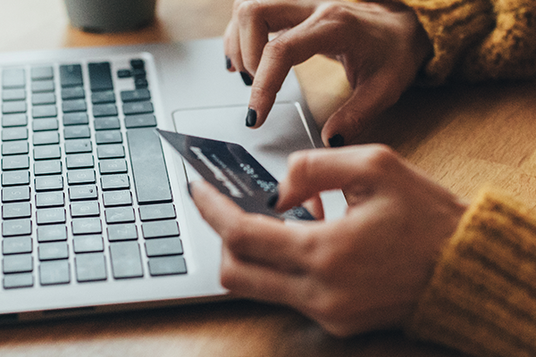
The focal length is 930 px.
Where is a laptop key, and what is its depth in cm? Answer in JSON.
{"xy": [149, 166], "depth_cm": 48.0}
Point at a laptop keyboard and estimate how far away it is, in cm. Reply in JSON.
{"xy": [71, 177], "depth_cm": 47.1}
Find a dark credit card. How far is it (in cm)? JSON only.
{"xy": [232, 173], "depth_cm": 46.6}
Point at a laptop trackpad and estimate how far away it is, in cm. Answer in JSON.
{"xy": [254, 140], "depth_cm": 51.4}
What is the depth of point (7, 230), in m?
0.429
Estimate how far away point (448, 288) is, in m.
0.378
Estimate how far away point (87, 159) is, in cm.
48.7
